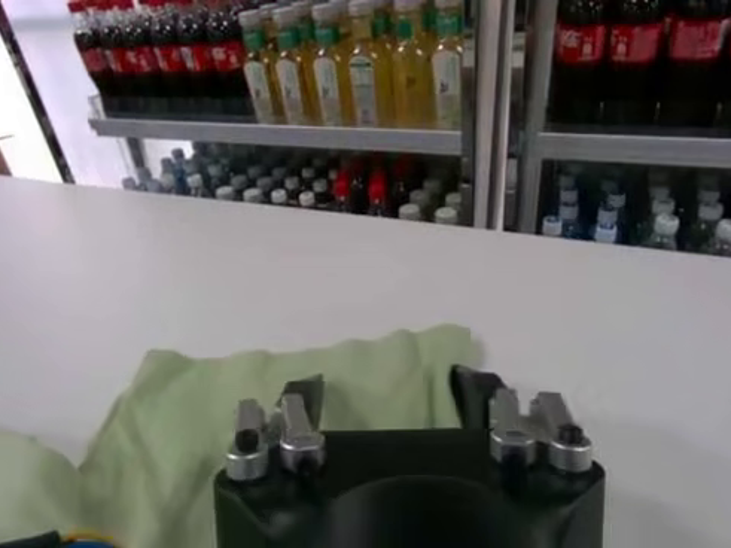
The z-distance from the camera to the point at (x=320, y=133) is 88 centimetres.
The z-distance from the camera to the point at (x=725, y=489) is 17 centimetres.
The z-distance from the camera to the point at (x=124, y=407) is 24 centimetres.
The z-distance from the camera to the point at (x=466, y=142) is 71 centimetres.
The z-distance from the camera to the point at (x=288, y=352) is 26 centimetres.
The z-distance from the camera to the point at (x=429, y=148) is 80 centimetres.
